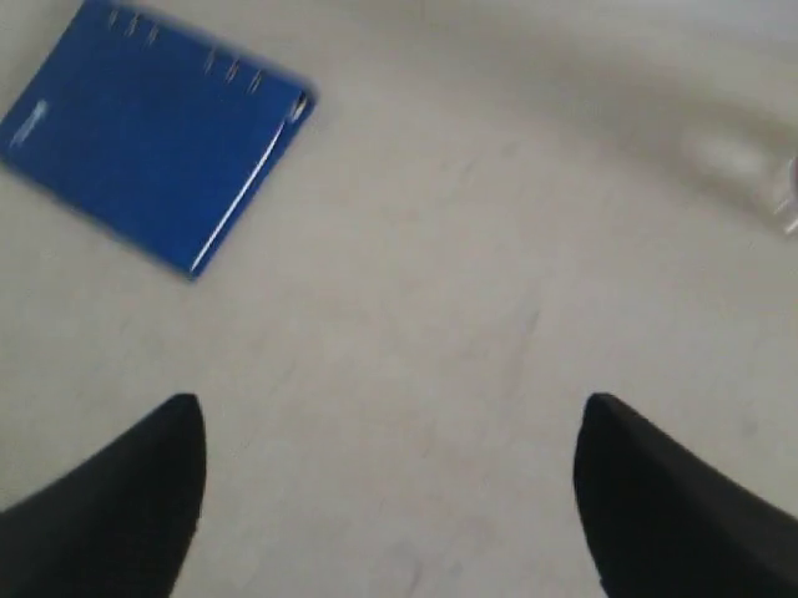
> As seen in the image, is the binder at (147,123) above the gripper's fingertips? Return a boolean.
true
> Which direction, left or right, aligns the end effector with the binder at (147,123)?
left
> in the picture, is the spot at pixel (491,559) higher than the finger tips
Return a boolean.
false
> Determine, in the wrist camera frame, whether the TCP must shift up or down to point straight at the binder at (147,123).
up
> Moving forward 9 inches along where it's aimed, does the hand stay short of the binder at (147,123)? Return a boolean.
true
